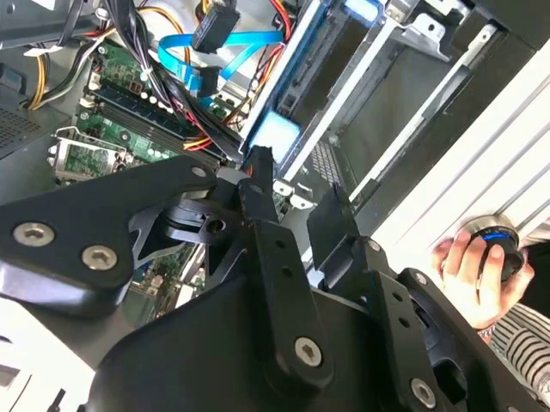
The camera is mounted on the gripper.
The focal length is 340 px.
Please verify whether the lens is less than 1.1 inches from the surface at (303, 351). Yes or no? No.
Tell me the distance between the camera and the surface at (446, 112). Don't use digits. Seven inches.
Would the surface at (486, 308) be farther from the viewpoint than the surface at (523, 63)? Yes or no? Yes.
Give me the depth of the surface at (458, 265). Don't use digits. Sixteen inches.
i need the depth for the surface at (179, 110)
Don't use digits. Eleven inches.
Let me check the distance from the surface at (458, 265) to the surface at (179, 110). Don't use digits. Fourteen inches.
